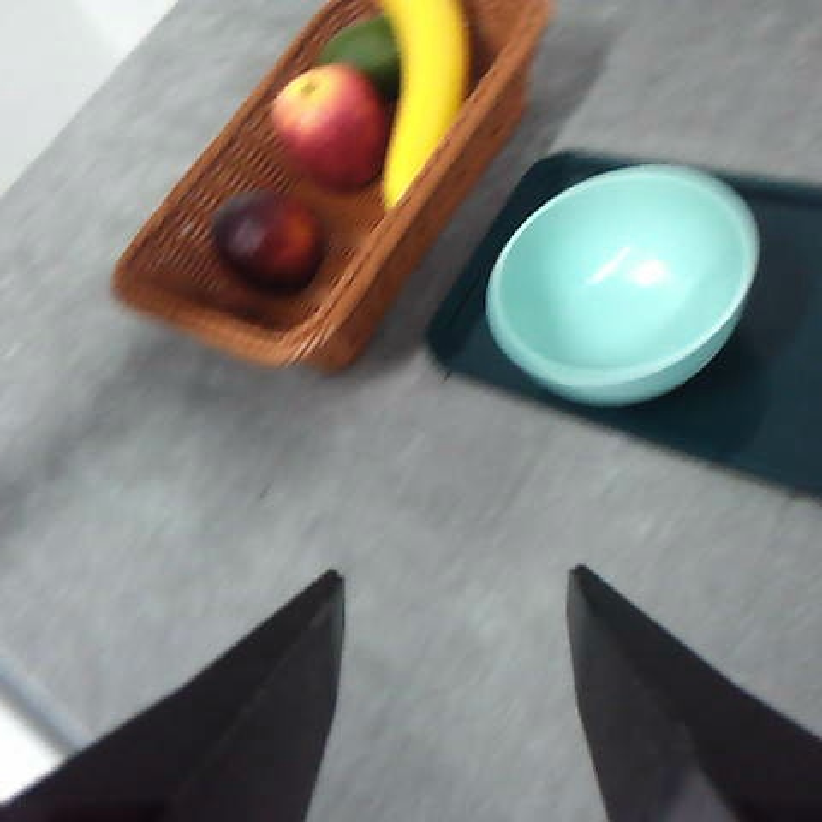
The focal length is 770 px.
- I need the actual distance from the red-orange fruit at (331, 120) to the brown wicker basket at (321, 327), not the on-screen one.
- About 15.9 cm.
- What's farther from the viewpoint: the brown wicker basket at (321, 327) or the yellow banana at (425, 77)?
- The yellow banana.
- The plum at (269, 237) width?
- About 6.8 cm.
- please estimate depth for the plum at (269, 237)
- About 46.9 cm.
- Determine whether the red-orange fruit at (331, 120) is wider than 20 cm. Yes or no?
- No.
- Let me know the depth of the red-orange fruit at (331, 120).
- About 48.6 cm.
